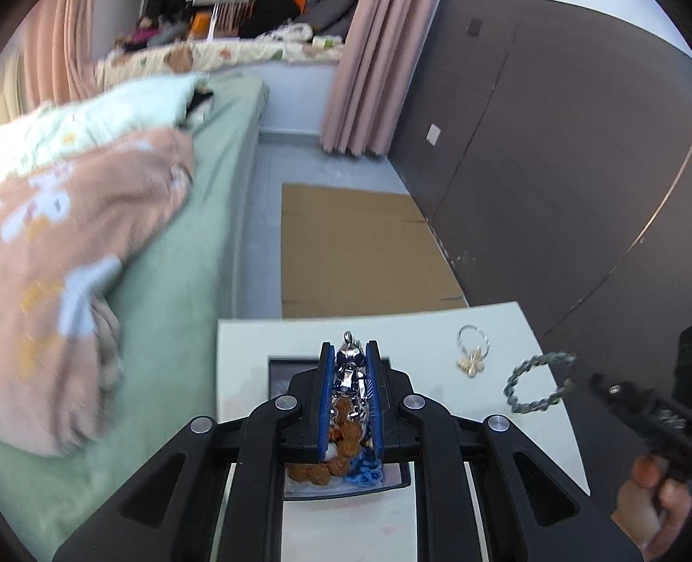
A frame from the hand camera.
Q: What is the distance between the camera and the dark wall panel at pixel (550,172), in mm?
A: Looks like 617 millimetres.
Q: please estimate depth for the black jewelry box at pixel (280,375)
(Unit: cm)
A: I'd estimate 21.7 centimetres.
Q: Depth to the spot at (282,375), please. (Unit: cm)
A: 21.9 centimetres or so.
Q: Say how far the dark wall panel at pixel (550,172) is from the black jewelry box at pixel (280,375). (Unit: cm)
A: Close to 87.7 centimetres.
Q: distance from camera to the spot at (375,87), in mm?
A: It's 1211 millimetres away.
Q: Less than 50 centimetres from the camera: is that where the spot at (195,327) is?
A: yep
